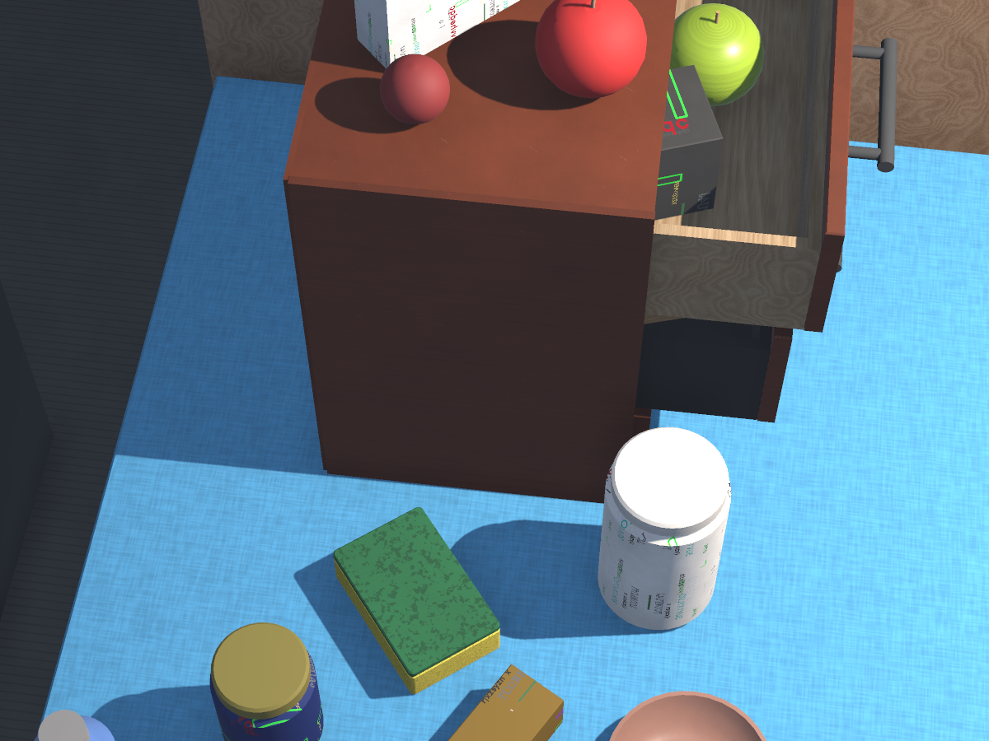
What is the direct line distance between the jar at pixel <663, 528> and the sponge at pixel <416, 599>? 0.20 m or so.
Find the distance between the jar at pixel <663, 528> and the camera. Estimated at 1.36 m.
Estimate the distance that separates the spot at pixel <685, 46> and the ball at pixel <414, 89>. Best guess: 0.23 m.
